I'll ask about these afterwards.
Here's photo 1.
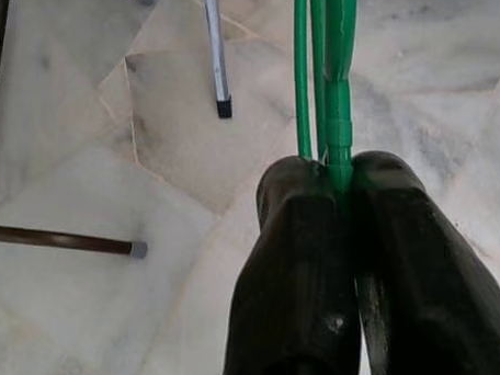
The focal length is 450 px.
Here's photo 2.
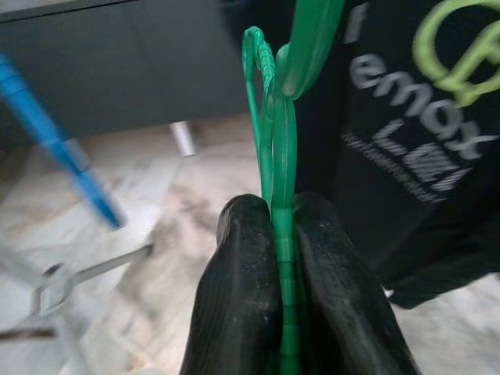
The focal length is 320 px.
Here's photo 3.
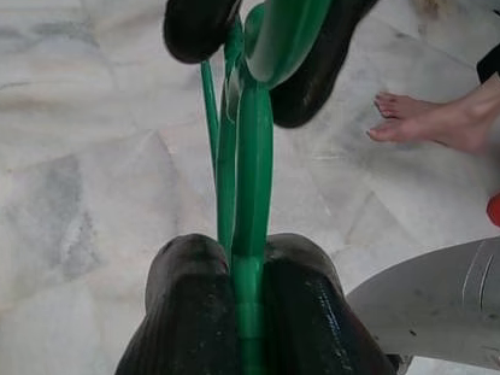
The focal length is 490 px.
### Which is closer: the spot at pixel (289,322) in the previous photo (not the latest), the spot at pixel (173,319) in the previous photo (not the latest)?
spot at pixel (289,322) in the previous photo (not the latest)

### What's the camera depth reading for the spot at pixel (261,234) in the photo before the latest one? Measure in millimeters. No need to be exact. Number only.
71

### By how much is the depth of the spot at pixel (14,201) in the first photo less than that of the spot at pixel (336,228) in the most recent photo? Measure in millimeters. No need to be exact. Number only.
294

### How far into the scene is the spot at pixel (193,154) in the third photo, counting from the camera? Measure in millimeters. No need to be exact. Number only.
1020

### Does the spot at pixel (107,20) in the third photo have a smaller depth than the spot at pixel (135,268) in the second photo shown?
No.

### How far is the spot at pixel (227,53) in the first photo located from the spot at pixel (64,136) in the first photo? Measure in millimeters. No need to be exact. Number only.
312

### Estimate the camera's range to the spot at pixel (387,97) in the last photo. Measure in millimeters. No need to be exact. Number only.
1236

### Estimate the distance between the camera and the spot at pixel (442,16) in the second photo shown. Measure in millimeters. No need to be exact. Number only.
205

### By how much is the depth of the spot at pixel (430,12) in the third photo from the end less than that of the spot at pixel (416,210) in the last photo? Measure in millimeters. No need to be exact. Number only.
311

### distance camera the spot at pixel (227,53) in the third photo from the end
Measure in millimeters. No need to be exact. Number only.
776

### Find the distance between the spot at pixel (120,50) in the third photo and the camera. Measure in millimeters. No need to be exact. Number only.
1109

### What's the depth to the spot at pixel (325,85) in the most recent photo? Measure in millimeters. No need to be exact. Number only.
116

